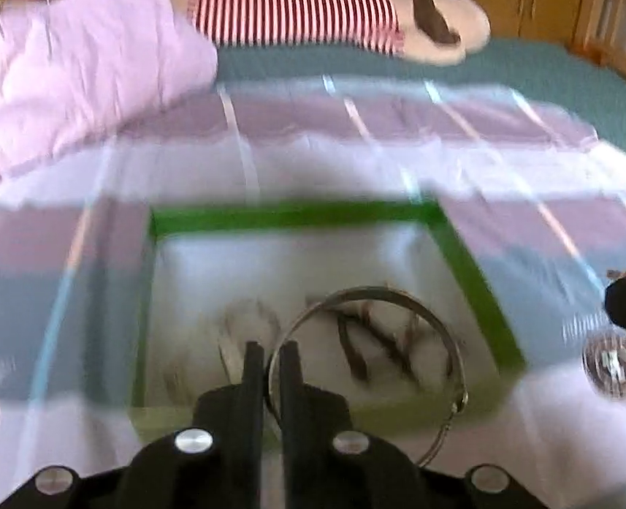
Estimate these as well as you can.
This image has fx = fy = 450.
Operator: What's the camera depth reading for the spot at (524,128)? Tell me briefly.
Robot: Maybe 76.1 centimetres.
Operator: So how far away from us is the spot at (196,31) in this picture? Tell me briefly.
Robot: That's 70.7 centimetres.
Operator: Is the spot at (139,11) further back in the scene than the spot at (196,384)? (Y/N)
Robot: Y
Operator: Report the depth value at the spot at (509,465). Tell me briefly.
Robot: It's roughly 30.5 centimetres from the lens.
